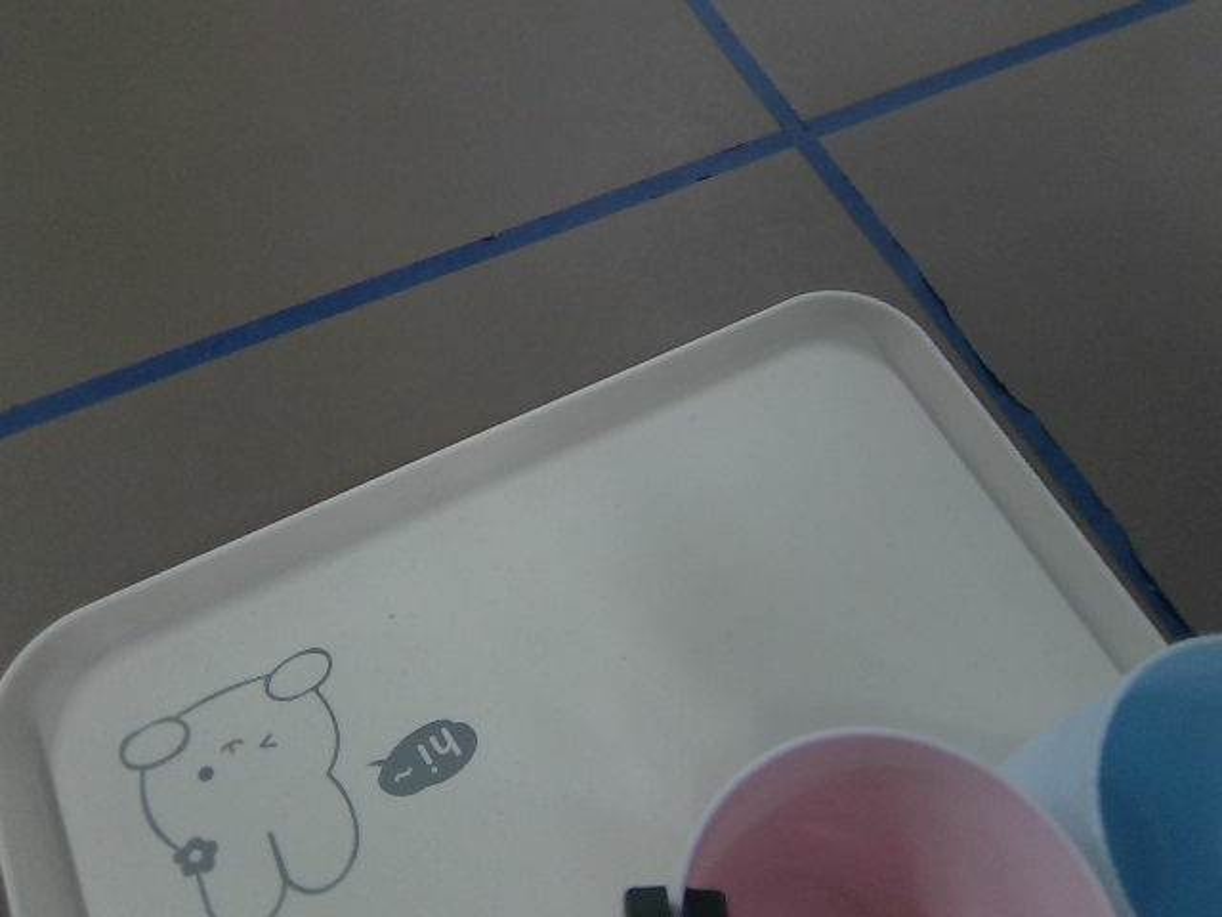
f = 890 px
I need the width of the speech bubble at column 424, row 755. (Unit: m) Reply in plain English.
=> The estimated width of the speech bubble at column 424, row 755 is 0.016 m.
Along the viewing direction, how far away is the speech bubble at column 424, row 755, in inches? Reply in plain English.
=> From the lens, the speech bubble at column 424, row 755 is about 9.7 in away.
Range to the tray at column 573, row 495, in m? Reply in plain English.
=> The tray at column 573, row 495 sits 0.284 m from the camera.
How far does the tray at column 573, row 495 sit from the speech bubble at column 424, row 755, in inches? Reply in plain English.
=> The real-world distance between the speech bubble at column 424, row 755 and the tray at column 573, row 495 is approximately 3.5 in.
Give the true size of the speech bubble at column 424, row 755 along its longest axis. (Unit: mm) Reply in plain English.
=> The maximum extent of the speech bubble at column 424, row 755 is roughly 28 mm.
